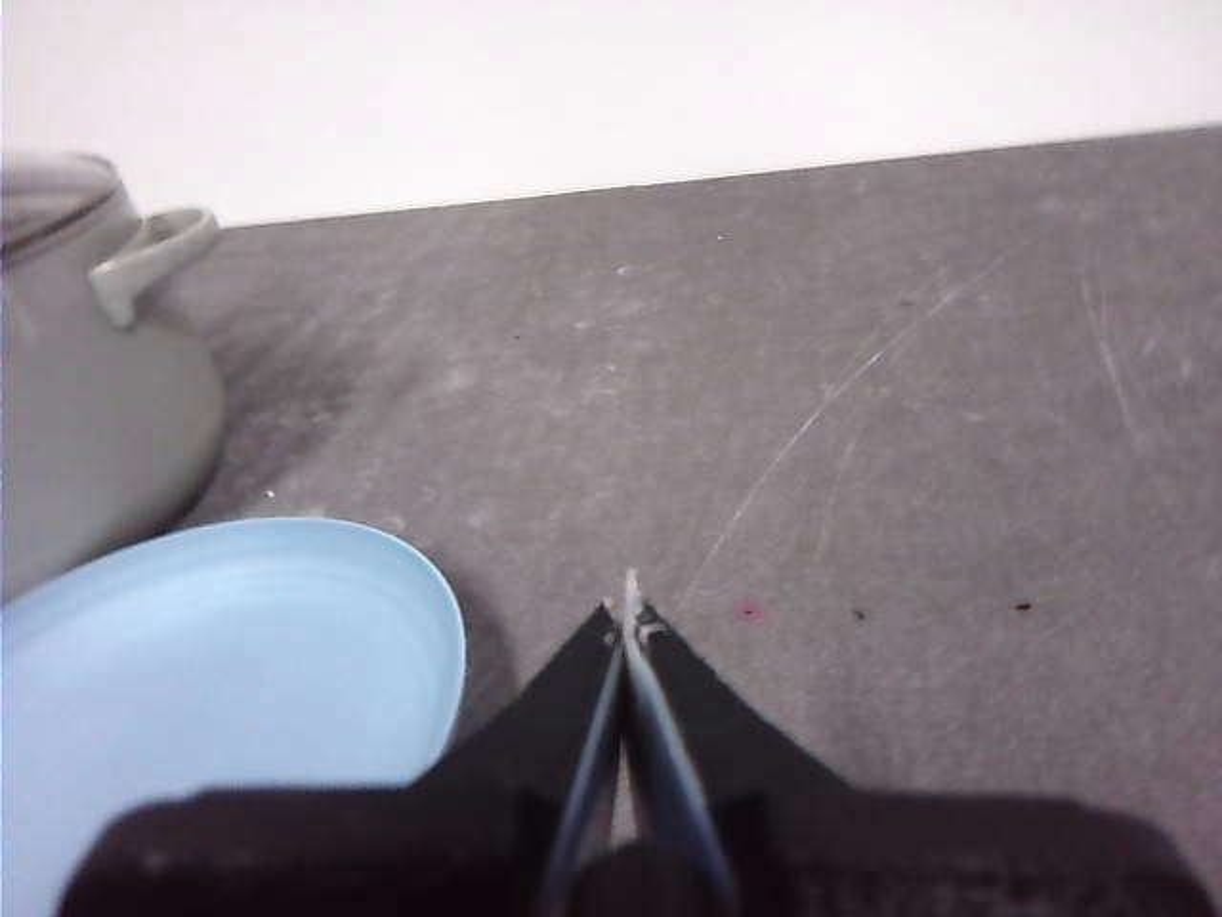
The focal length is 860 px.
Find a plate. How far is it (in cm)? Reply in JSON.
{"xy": [209, 688], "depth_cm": 29.7}
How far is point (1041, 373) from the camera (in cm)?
40.4
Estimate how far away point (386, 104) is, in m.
0.729
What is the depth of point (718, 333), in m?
0.487
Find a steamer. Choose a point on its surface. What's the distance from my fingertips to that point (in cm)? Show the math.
Where the fingertips would meet: pixel (625, 622), depth: about 13.4 cm
Steamer: pixel (86, 363), depth: about 32.8 cm
Ahead = object depth - fingertip depth = 32.8 - 13.4 = 19.4 cm
Right of the fingertips: about -20.4 cm
Down from the fingertips: about -6.1 cm
Total distance = sqrt(ahead^2 + right^2 + down^2) = sqrt(19.4^2 + (-20.4)^2 + (-6.1)^2) = 28.8 cm
